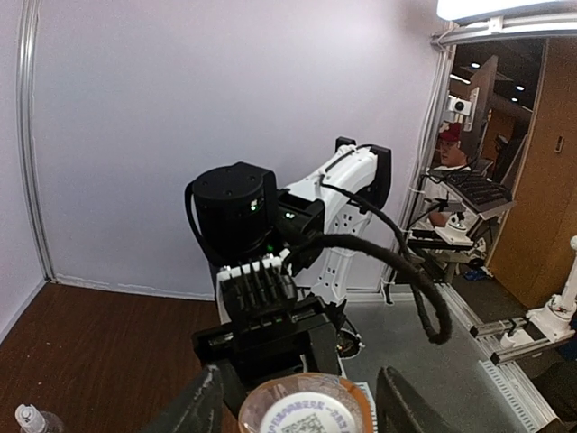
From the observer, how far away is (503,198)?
0.776 m

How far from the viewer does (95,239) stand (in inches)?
27.33

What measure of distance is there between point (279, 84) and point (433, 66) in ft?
1.277

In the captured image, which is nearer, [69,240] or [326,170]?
[326,170]

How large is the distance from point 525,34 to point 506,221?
280.0cm

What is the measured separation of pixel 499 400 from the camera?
0.513m

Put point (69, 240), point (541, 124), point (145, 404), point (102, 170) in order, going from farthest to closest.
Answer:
1. point (541, 124)
2. point (69, 240)
3. point (102, 170)
4. point (145, 404)

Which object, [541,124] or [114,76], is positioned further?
[541,124]

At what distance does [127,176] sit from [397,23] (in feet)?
2.424

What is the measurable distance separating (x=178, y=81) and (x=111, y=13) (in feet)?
0.821

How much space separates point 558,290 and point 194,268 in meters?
2.926

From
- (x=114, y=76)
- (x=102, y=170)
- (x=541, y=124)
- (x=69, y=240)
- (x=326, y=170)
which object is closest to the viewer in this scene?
(x=326, y=170)

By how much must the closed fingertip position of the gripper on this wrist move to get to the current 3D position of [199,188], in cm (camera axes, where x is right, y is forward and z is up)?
(-7.5, 13.1, 8.1)

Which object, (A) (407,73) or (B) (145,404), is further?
(A) (407,73)

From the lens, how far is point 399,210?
785 millimetres

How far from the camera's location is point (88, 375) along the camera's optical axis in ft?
1.479

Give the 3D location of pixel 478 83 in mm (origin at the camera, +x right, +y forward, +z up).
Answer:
(436, 584, 341)

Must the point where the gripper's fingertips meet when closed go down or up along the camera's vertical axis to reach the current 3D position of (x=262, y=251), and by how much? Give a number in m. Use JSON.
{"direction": "up", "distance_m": 0.031}

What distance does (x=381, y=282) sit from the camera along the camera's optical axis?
869 millimetres

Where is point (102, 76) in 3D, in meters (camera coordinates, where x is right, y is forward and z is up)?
(-0.446, 0.540, 0.343)

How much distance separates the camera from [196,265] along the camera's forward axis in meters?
0.767

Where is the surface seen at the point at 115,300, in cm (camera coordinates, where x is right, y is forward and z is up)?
(-46.2, 66.7, -19.2)

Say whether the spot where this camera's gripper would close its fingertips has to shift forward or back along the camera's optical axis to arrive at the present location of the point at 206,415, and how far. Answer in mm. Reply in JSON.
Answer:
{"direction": "back", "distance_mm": 30}

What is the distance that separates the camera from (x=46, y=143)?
570 millimetres

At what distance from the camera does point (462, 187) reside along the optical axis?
674 millimetres

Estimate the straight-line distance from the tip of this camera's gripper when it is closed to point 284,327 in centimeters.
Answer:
10.3

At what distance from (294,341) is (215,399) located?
0.420 feet
